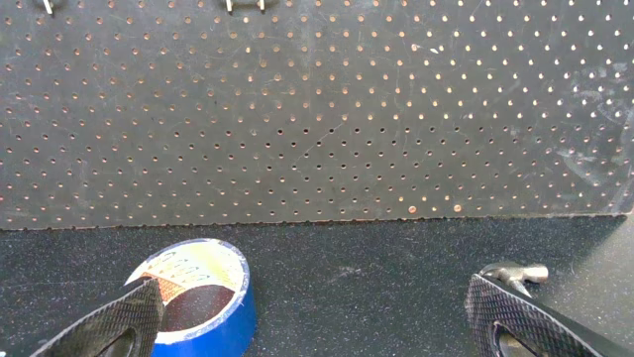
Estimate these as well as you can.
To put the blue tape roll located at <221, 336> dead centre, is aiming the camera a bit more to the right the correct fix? no
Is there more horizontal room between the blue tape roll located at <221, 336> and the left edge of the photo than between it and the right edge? no
